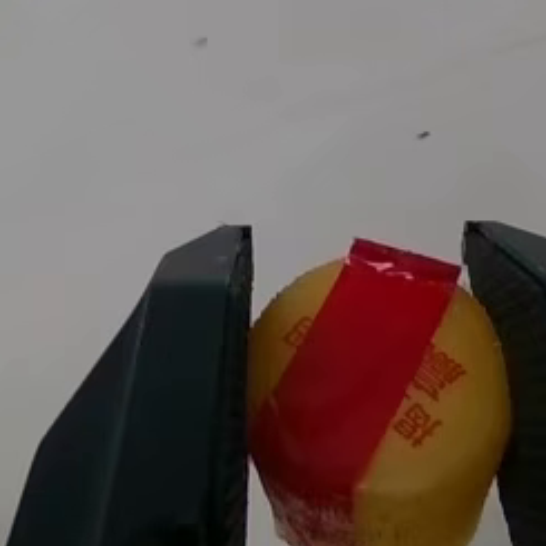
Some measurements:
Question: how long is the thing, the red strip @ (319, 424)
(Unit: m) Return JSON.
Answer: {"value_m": 0.028}

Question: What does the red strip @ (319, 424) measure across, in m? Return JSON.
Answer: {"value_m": 0.010}

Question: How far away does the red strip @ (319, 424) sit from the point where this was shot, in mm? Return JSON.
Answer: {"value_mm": 76}

